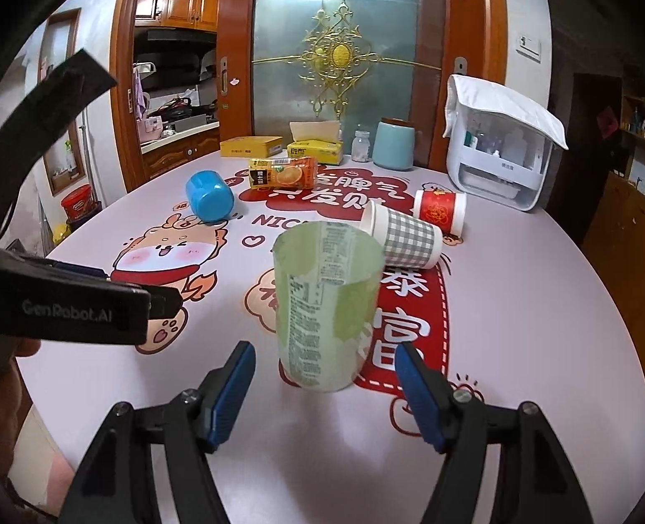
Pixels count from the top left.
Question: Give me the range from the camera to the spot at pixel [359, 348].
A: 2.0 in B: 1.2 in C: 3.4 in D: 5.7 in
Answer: D

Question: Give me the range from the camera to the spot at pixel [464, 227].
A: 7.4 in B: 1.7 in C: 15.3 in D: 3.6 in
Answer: C

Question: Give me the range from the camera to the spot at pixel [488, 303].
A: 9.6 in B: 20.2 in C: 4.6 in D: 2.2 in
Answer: A

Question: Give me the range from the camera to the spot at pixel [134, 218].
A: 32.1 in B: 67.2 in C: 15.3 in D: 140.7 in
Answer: C

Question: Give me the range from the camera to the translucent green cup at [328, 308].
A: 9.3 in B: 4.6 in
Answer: B

